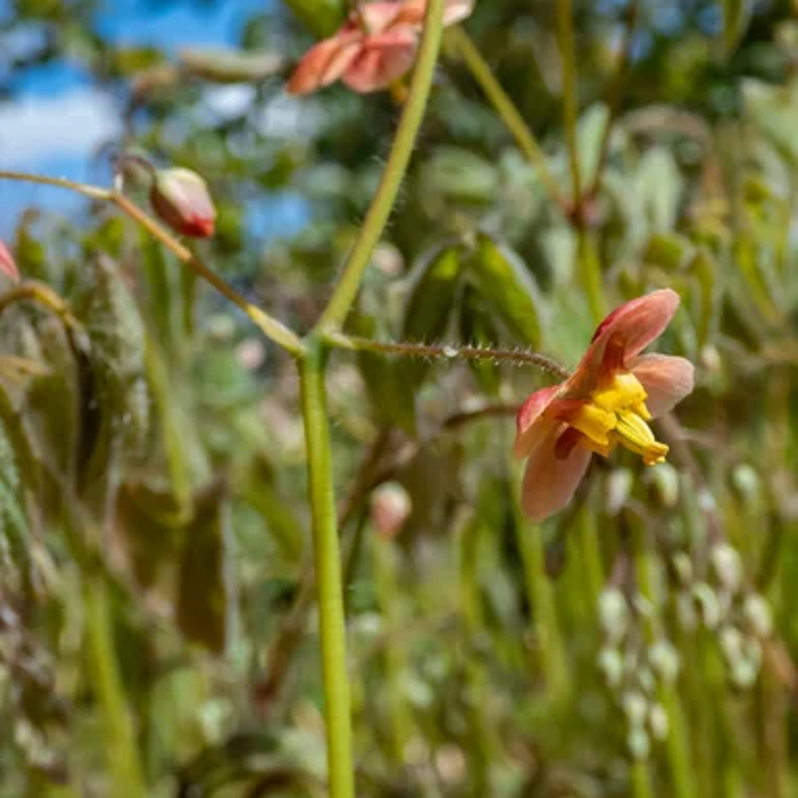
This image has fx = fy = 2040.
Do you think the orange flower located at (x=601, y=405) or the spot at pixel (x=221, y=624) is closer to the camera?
The orange flower located at (x=601, y=405).
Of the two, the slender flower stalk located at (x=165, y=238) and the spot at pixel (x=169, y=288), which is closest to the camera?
The slender flower stalk located at (x=165, y=238).
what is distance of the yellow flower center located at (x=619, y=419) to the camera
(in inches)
Approximately 7 inches.
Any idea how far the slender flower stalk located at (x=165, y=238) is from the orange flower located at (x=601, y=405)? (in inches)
Approximately 2 inches.
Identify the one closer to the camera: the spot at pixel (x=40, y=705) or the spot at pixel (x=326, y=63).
The spot at pixel (x=326, y=63).
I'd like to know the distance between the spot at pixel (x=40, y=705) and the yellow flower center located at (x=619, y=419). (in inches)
Approximately 4 inches.
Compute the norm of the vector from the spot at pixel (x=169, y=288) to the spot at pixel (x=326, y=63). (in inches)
Approximately 2 inches.
